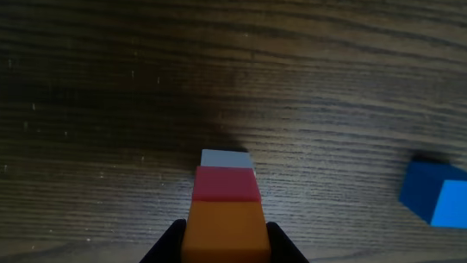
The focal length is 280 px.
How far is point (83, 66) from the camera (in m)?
0.139
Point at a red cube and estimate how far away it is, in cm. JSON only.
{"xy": [226, 184], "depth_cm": 11.4}
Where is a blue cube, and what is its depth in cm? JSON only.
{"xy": [446, 194], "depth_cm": 13.7}
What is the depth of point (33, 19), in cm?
13.3
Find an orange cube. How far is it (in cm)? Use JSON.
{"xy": [224, 230], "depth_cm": 8.6}
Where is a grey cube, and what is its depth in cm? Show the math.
Pixel: (227, 159)
Edges: (201, 157), (251, 160)
Apparent size = √((251 − 201)² + (160 − 157)²) = 50 px
Real size ≈ 2.6 cm
Depth = focal length × real size ÷ apparent size = 280 × 2.6 ÷ 50 = 14.6 cm
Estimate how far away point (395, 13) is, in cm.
13.9
